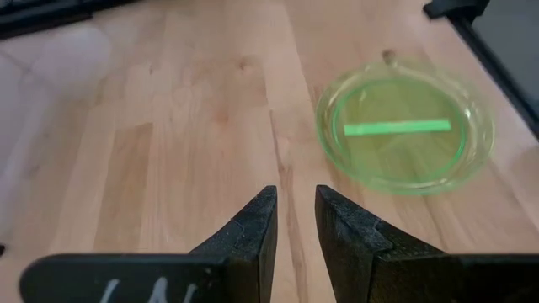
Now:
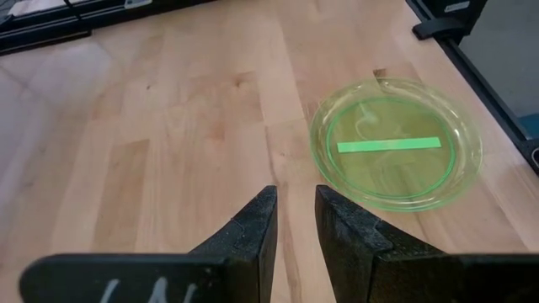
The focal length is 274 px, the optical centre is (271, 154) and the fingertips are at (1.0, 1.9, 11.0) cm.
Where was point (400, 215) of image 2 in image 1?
[407, 199]
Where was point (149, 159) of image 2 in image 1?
[153, 142]
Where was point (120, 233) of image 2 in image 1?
[124, 218]
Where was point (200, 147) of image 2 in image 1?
[203, 131]
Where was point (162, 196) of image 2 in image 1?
[166, 180]
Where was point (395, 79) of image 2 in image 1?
[404, 60]
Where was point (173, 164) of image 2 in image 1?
[177, 147]
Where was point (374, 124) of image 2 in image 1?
[381, 107]
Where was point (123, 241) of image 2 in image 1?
[128, 226]
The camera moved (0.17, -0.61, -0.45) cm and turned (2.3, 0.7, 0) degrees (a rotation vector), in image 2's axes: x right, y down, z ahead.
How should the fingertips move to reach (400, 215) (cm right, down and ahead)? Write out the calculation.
In image 1: (407, 199)
Lens distortion: small
With the camera's turn undone = (407, 199) rotated by (-2.3, -0.7, 0) degrees = (404, 210)
Shift in y = 210 − 215 = -5 px, too small to triangulate
Depth by eye ≈ 23.4 cm
Right of the camera = (x − centre x) × depth / focal length = (400 − 271) × 23.4 / 274 = 11.0 cm
Down from the camera = (y − centre y) × depth / focal length = (215 − 154) × 23.4 / 274 = 5.2 cm
Offset = (right, down, depth) − fingertips = (11.0, 5.2, 23.4) − (1.0, 1.9, 11.0) = (10.0, 3.3, 12.4) cm
If I closed now, would that point be between the fingertips? no
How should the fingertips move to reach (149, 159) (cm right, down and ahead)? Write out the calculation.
In image 1: (153, 142)
Lens distortion: small
With the camera's turn undone = (153, 142) rotated by (-2.3, -0.7, 0) degrees = (149, 153)
Shift in y = 153 − 159 = -6 px, too small to triangulate
Depth by eye ≈ 31.0 cm
Right of the camera = (x − centre x) × depth / focal length = (149 − 271) × 31.0 / 274 = -13.8 cm
Down from the camera = (y − centre y) × depth / focal length = (159 − 154) × 31.0 / 274 = 0.6 cm
Offset = (right, down, depth) − fingertips = (-13.8, 0.6, 31.0) − (1.0, 1.9, 11.0) = (-14.8, -1.3, 20.0) cm
If I closed now, would that point be between the fingertips? no
